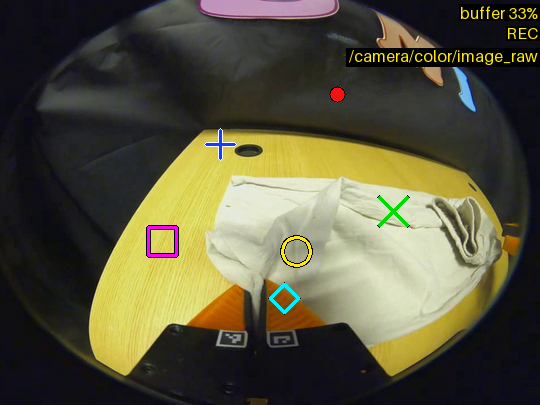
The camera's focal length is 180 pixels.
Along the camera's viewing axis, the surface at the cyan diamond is 4 inches out.
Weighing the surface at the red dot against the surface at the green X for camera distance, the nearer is the surface at the green X.
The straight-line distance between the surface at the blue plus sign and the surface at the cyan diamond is 14 inches.
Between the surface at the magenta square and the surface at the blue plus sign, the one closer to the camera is the surface at the magenta square.
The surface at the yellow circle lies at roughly 6 inches from the camera.
